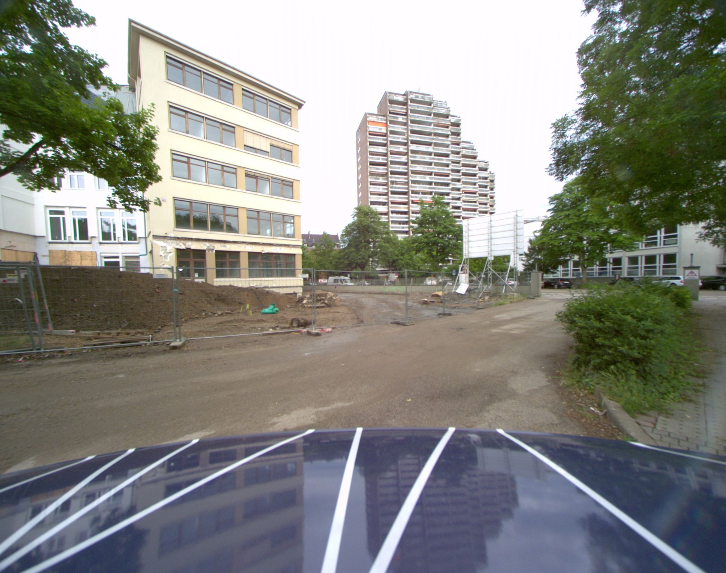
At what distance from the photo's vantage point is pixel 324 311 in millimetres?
15381

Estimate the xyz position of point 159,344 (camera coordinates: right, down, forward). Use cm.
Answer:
(-582, 166, 771)

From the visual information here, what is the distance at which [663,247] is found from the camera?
115ft

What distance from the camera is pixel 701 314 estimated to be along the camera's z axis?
9173 millimetres

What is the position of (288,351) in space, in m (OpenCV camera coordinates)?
(-1.88, 1.64, 6.81)

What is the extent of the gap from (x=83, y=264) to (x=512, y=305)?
3539 cm

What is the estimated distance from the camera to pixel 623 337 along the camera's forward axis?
3281mm

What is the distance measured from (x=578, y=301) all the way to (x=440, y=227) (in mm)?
26489

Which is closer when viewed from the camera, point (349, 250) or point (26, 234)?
point (26, 234)

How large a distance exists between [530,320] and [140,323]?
46.5 ft

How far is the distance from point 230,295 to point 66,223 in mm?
25511

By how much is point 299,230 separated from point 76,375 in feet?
85.4

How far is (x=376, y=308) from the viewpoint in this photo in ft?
51.2

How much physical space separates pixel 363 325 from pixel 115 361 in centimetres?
679

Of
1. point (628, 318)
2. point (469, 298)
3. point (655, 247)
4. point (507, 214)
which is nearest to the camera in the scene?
point (628, 318)

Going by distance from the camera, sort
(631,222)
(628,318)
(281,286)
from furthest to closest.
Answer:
(281,286) → (631,222) → (628,318)

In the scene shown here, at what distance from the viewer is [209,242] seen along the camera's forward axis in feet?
79.2

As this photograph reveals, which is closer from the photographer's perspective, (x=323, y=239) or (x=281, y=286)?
(x=281, y=286)

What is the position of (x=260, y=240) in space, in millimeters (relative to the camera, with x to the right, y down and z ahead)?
(-10157, -4545, 26991)

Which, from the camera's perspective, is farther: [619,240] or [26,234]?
[619,240]

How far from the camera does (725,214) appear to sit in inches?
397

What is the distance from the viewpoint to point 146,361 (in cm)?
606

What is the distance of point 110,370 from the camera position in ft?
17.8
